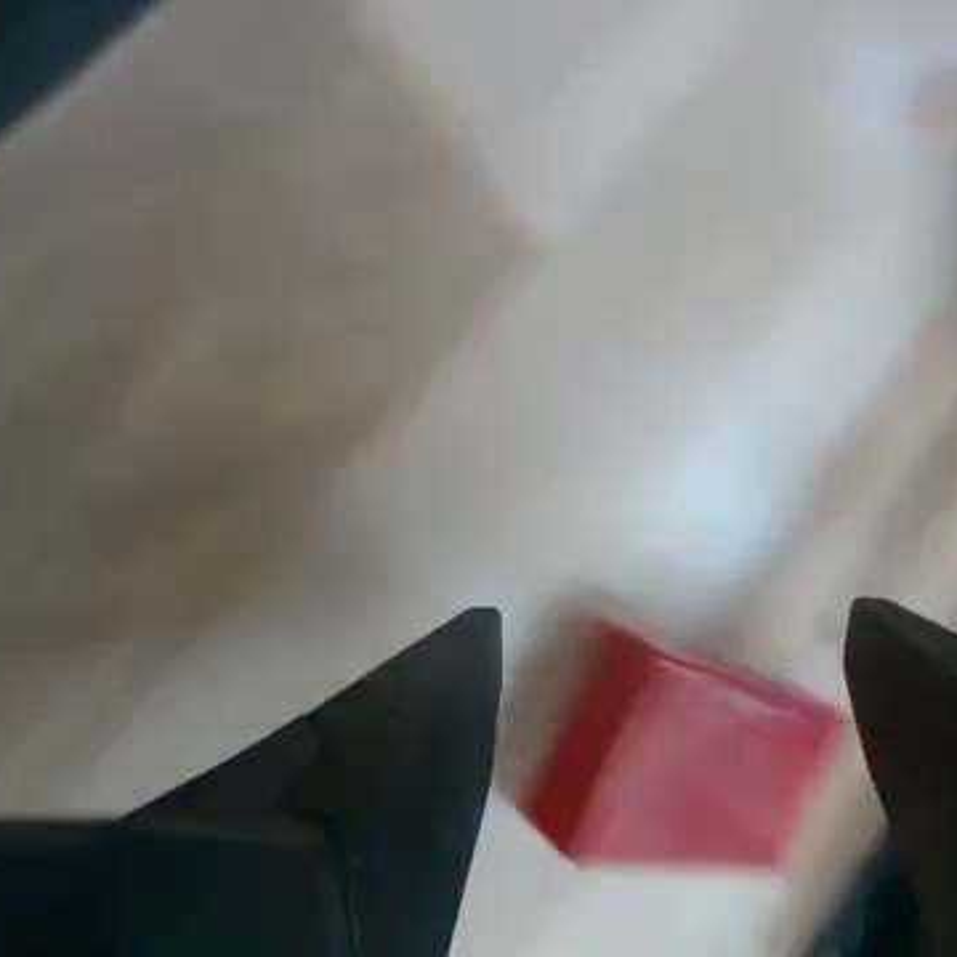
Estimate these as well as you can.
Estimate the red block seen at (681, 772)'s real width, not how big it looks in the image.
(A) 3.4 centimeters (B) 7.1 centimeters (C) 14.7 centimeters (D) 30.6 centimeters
(A)
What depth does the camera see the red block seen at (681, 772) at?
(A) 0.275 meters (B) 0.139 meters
(B)
